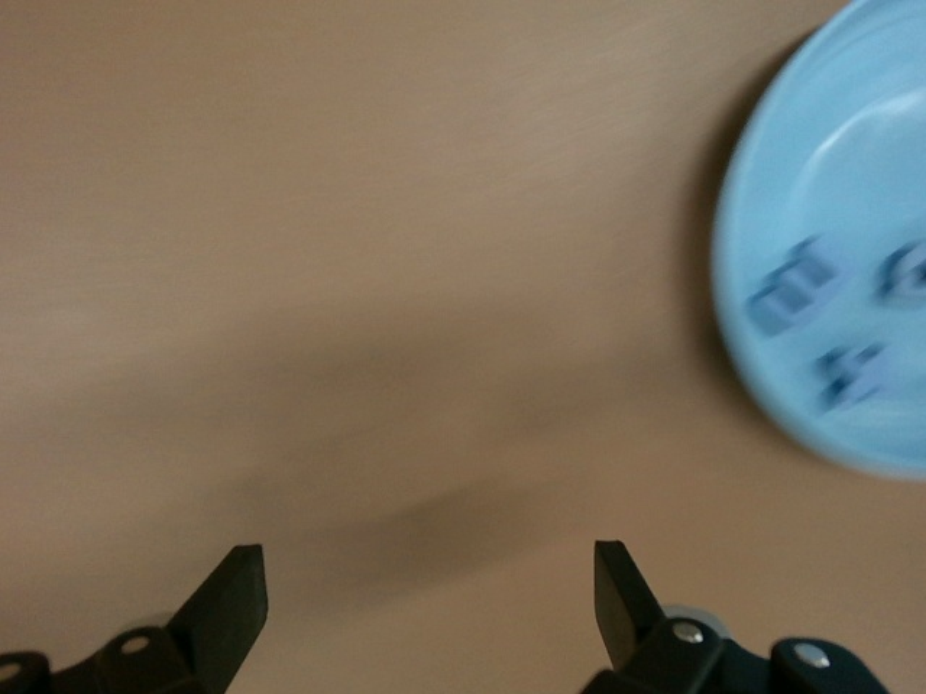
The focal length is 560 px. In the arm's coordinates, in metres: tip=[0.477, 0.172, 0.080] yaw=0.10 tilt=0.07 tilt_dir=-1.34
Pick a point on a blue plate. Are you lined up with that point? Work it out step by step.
Blue plate: at (767, 174)
Where the gripper would land: (438, 448)
Offset right in the image ≈ 0.136 m
Offset up in the image ≈ 0.116 m
Image right, in the arm's axes = (cos(yaw), sin(yaw)) = (cos(0.10), sin(0.10)) = (0.995, 0.100)
Image up, in the arm's axes = (-sin(yaw), cos(yaw)) = (-0.100, 0.995)
Move = offset right × image right + offset up × image up = 0.136 × (0.995, 0.100) + 0.116 × (-0.100, 0.995) = (0.124, 0.129) m
Target = tip + move = (0.477, 0.172) + (0.124, 0.129) = (0.601, 0.301) m
Length of the move = √(0.124² + 0.129²) = 0.179 m
Lined up (within 0.02 m)? 0.179 ≥ 0.02, so no
